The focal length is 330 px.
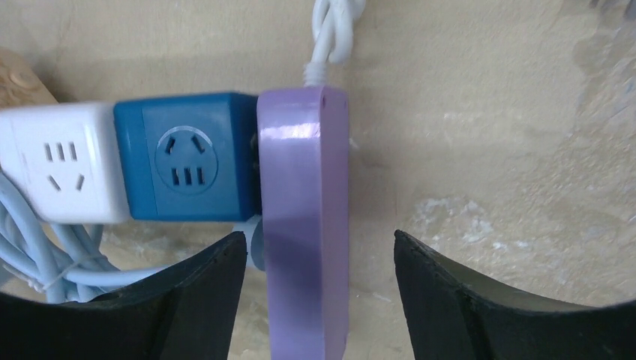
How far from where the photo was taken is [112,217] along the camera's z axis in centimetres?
15.1

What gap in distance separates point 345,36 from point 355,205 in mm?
95

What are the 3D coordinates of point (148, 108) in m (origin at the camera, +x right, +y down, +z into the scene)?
(-0.078, -0.034, 0.144)

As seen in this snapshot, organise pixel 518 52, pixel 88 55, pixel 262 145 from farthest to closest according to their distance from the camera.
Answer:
pixel 88 55 → pixel 518 52 → pixel 262 145

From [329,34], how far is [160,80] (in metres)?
0.117

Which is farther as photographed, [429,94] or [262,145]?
[429,94]

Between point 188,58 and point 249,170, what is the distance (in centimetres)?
9.7

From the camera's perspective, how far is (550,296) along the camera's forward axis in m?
0.190

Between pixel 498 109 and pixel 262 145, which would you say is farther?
pixel 498 109

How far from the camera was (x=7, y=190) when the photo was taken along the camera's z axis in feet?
0.484

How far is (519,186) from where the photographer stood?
7.12 inches

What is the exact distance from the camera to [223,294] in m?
0.105

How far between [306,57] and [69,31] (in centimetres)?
15.7

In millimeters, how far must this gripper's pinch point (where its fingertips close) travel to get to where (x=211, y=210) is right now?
52

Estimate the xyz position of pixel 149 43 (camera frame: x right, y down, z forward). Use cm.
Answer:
(-10.8, -8.8, 20.0)

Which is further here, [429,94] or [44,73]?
[44,73]

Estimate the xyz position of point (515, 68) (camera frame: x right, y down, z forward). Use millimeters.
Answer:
(101, -61, 170)

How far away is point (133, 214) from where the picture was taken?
156 mm

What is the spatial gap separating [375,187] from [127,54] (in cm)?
17.7

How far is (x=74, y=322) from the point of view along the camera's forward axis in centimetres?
4.5

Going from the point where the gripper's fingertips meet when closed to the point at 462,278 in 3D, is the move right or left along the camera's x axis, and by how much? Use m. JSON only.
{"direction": "right", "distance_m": 0.040}

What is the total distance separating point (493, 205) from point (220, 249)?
151mm

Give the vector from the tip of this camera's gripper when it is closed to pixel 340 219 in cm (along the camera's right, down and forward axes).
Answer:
(1.0, -0.8, 2.6)

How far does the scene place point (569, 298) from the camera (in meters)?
0.188

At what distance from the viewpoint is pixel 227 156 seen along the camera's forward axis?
14.3cm

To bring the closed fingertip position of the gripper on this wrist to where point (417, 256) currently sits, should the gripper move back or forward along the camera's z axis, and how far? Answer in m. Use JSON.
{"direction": "back", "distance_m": 0.039}

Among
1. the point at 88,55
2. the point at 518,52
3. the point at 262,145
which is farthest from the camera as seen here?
the point at 88,55
